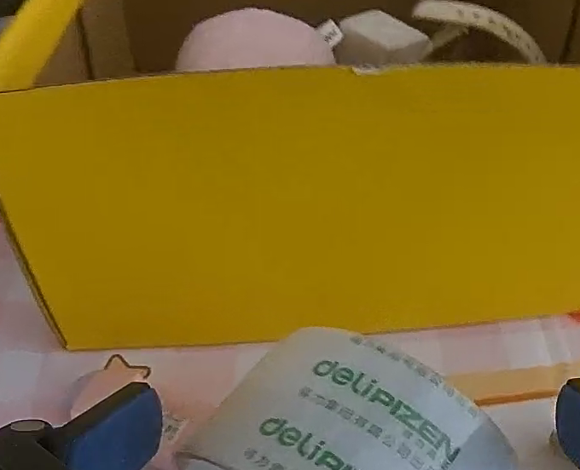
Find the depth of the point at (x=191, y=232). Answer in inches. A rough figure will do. 8 in.
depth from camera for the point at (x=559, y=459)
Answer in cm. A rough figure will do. 20 cm.
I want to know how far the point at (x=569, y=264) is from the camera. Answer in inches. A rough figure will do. 9 in.
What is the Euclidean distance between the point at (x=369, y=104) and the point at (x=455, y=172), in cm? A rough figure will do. 4 cm.
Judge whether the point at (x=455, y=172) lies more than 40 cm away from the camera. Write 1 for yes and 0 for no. 0
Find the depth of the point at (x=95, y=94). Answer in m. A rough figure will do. 0.16 m.
